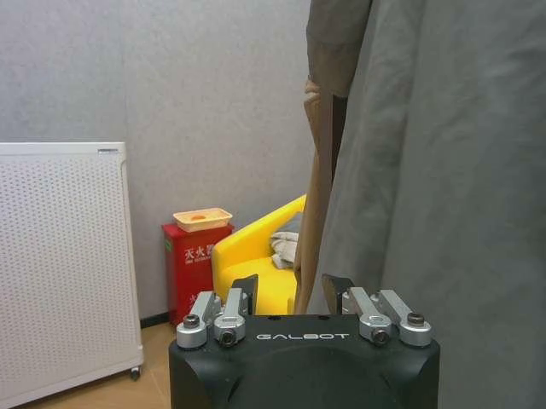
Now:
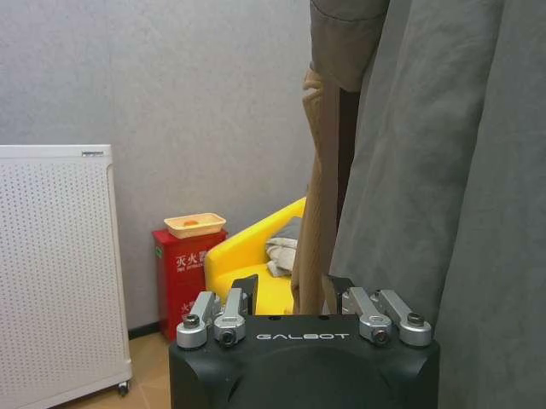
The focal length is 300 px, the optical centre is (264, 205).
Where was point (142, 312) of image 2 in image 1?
[153, 302]
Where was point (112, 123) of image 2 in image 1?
[124, 122]
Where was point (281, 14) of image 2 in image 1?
[286, 16]
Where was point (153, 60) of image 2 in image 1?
[163, 61]
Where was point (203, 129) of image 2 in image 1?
[210, 128]
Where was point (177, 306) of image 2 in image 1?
[185, 297]
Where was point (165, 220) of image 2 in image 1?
[174, 214]
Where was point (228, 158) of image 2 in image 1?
[234, 156]
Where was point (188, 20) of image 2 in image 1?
[196, 23]
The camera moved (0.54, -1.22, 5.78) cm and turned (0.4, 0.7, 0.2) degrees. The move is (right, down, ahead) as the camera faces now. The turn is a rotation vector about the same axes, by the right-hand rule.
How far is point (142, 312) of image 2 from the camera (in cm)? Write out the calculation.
Same point in image 1: (153, 302)
Lens distortion: small
Corrected for the turn = (153, 302) rotated by (-0.4, -0.7, -0.2) degrees = (149, 305)
Parallax in x = 149 - 142 = 7 px, too small to triangulate
Estimated depth ≈ 149.7 cm
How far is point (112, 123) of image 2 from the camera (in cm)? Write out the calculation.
Same point in image 1: (124, 122)
Lens distortion: small
Corrected for the turn = (124, 122) rotated by (-0.4, -0.7, -0.2) degrees = (119, 124)
Parallax in x = 119 - 112 = 7 px, too small to triangulate
Estimated depth ≈ 128.8 cm
